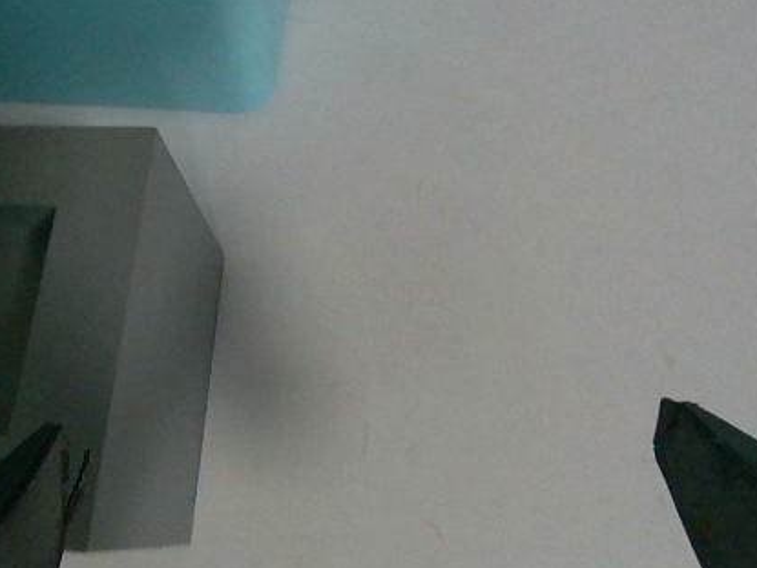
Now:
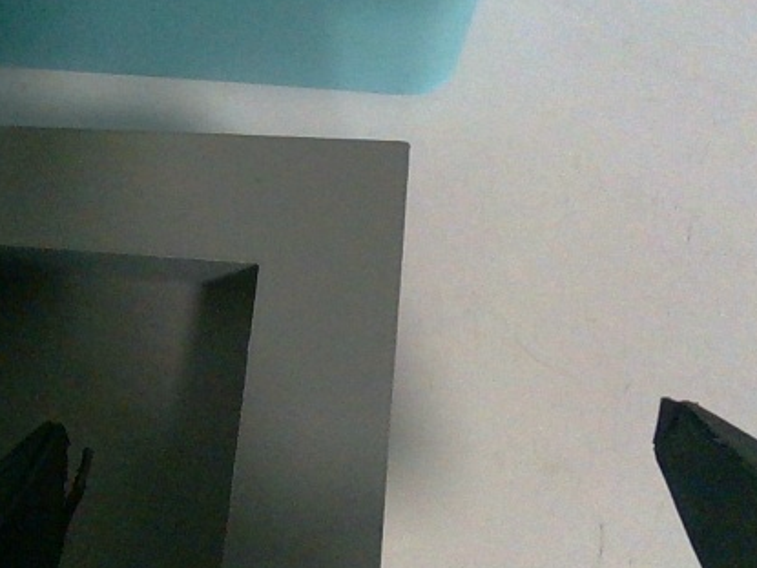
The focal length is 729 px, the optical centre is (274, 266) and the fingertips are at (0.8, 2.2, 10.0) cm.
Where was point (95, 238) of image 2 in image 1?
out of view
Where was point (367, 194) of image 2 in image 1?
[126, 162]
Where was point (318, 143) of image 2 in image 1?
[98, 129]
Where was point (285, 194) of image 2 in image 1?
[76, 163]
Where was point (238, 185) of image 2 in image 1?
[47, 158]
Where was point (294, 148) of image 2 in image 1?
[86, 134]
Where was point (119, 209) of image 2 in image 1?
out of view
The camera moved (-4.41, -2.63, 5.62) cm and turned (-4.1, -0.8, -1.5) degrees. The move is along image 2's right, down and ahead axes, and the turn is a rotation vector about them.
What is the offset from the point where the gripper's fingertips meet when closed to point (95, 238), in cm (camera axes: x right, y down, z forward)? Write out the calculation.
Match in image 1: out of view, so can't triangulate
Estimated depth ≈ 11.0 cm
Right of the camera = (x − centre x) × depth / focal length = (95 − 274) × 11.0 / 729 = -2.7 cm
Down from the camera = (y − centre y) × depth / focal length = (238 − 266) × 11.0 / 729 = -0.4 cm
From the fingertips = (right, down, depth) − fingertips = (-2.7, -0.4, 11.0) − (0.8, 2.2, 10.0) = (-3.5, -2.6, 1.0) cm
Is that point where the fingertips would close? no
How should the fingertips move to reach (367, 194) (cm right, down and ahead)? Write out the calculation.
Match in image 1: (126, 162)
Lens distortion: small
With the camera's turn undone = (126, 162) rotated by (4.1, 0.8, 1.5) degrees = (138, 105)
Parallax in x = 138 − 367 = -229 px
Pixels from centre = 138 − 274 = -136 px
Depth = (focal length × move right − pixels from centre × move ahead) / parallax = (729 × (-4.41) − (-136) × 5.62) / (-229) = (-3214.89 − (-764.32)) / (-229) = -2450.57 / (-229) = 10.7 cm
Right of the camera = (x − centre x) × depth / focal length = (367 − 274) × 10.7 / 729 = 1.4 cm
Down from the camera = (y − centre y) × depth / focal length = (194 − 266) × 10.7 / 729 = -1.1 cm
From the fingertips = (right, down, depth) − fingertips = (1.4, -1.1, 10.7) − (0.8, 2.2, 10.0) = (0.6, -3.3, 0.7) cm
Is that point where the fingertips would close? no
